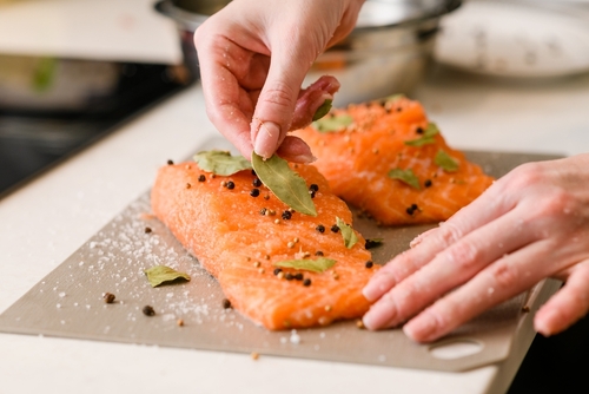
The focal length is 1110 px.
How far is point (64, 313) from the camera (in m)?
0.639
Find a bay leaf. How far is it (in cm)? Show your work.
Position in the image: (284, 183)
Endpoints: (252, 152), (316, 215)
Apparent size = √((316 − 252)² + (215 − 152)²) = 90 px
Physical size ≈ 5.5 cm
Distance = focal length × physical size ÷ apparent size = 1110 × 5.5 ÷ 90 = 67.8 cm
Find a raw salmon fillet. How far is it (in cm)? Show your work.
Position in the image: (264, 243)
Endpoints: (156, 182), (368, 304)
Apparent size = √((368 − 156)² + (304 − 182)²) = 245 px
Physical size ≈ 14.8 cm
Distance = focal length × physical size ÷ apparent size = 1110 × 14.8 ÷ 245 = 67.1 cm
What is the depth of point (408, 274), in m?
0.616
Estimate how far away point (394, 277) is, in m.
0.616
